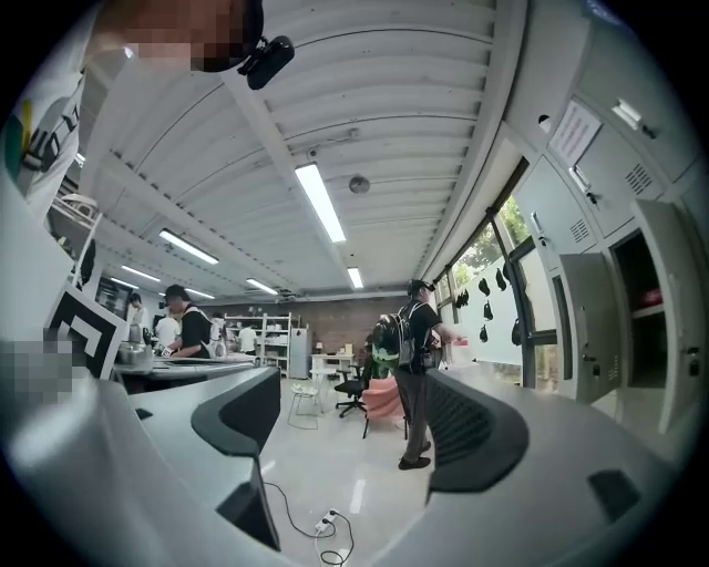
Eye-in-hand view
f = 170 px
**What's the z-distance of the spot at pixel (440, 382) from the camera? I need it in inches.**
2.6 in

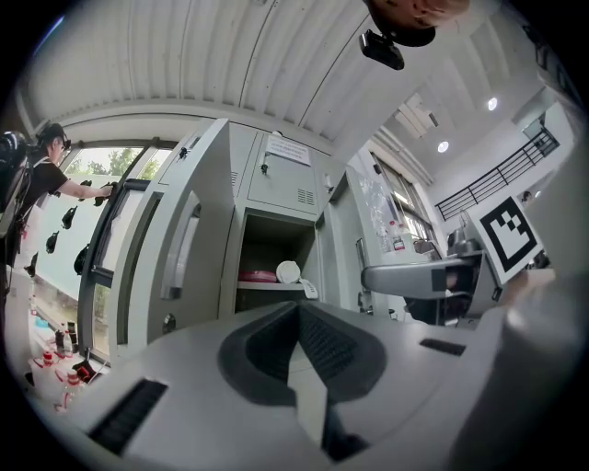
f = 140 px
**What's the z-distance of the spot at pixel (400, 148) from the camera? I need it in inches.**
141.2 in

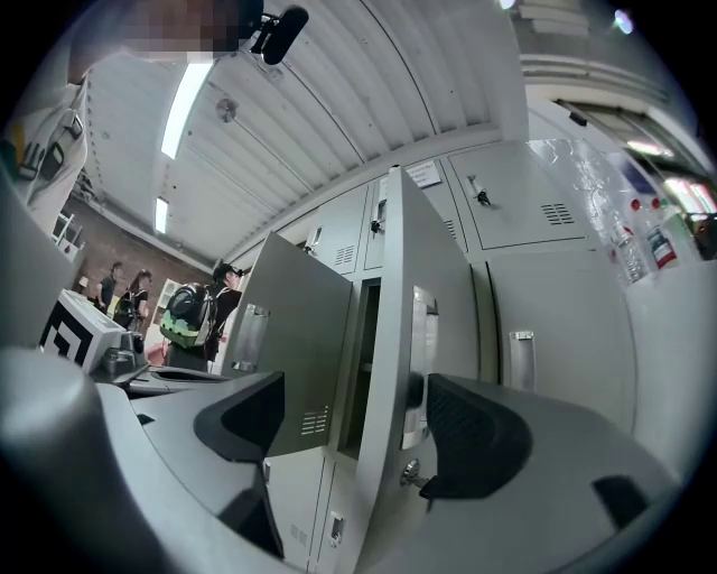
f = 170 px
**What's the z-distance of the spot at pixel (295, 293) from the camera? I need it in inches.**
12.7 in

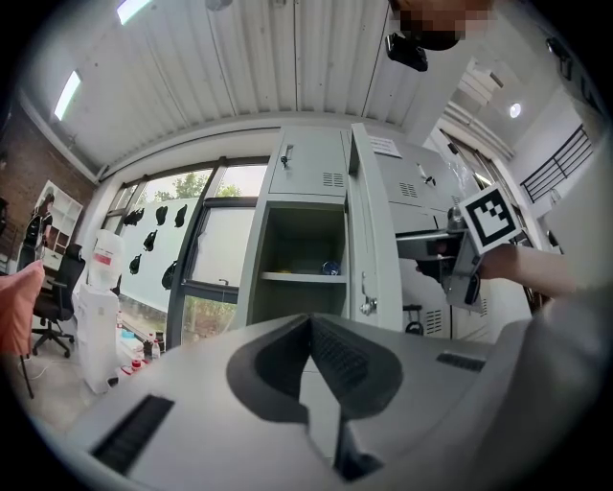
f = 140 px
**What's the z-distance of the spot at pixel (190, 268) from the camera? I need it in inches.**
42.2 in

